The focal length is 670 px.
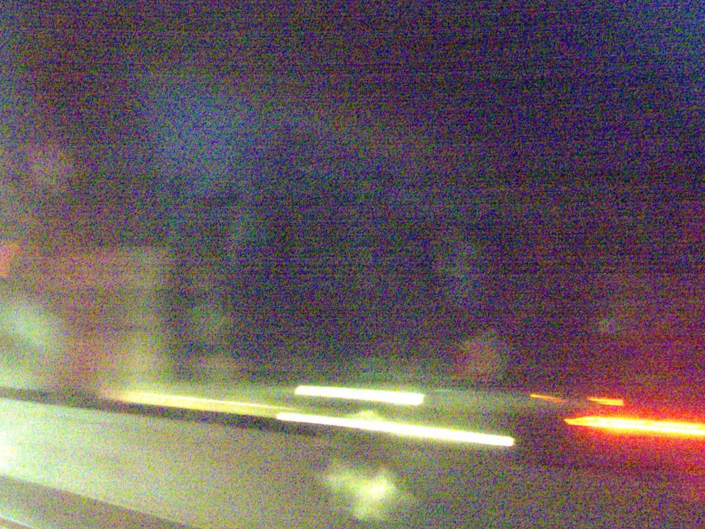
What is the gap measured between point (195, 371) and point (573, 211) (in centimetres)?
2907

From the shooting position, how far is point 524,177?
15.4 meters

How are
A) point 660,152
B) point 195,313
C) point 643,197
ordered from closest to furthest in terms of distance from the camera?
1. point 660,152
2. point 643,197
3. point 195,313

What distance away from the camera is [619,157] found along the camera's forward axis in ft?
61.3

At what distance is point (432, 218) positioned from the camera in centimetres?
4434

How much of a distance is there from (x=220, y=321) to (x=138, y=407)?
3388 cm

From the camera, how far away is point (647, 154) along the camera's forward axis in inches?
729

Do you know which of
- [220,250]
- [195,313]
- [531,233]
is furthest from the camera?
[220,250]

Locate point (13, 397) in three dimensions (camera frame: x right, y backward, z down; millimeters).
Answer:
(-4211, -7781, 1592)

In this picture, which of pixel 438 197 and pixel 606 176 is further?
pixel 438 197

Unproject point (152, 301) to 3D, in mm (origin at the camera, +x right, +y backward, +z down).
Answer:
(-16345, -52991, 2888)

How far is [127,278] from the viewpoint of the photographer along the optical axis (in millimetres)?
5916

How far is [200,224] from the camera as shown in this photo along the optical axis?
48.8m

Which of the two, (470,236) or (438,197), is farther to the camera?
(470,236)

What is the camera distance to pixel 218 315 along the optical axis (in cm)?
5089

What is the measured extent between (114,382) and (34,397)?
3053 millimetres

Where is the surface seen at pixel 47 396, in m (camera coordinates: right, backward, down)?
(-3.87, -8.02, 1.63)

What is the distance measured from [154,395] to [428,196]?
2711 cm

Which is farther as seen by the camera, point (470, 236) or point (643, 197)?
point (470, 236)

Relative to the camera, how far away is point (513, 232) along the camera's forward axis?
43004mm

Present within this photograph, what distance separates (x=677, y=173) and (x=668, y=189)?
1769 millimetres

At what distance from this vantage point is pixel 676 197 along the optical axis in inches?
928

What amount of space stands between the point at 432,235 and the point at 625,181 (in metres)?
23.4
